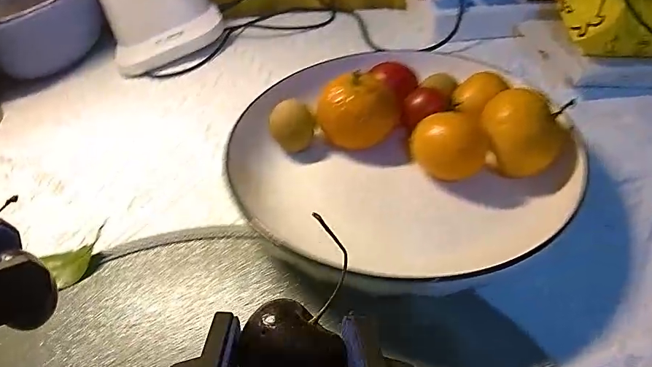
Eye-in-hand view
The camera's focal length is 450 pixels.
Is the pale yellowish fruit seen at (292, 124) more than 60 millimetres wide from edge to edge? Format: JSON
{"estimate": false}

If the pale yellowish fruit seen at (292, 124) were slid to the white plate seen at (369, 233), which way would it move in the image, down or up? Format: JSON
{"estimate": "down"}

